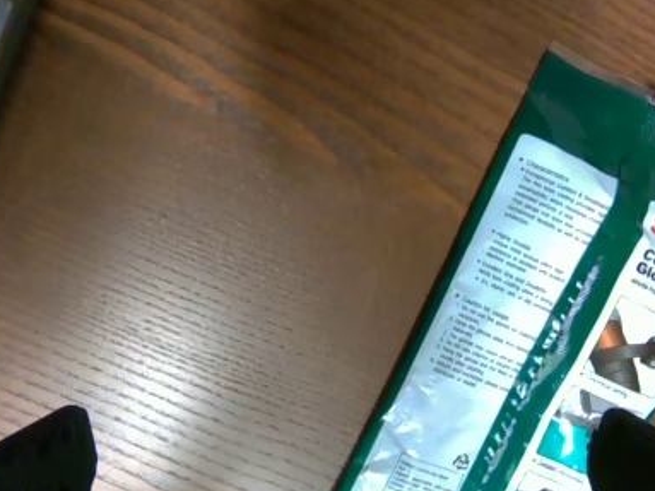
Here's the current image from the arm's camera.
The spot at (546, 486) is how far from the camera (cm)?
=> 26.5 centimeters
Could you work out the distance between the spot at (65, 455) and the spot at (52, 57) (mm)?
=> 196 millimeters
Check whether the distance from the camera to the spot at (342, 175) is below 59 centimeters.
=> yes
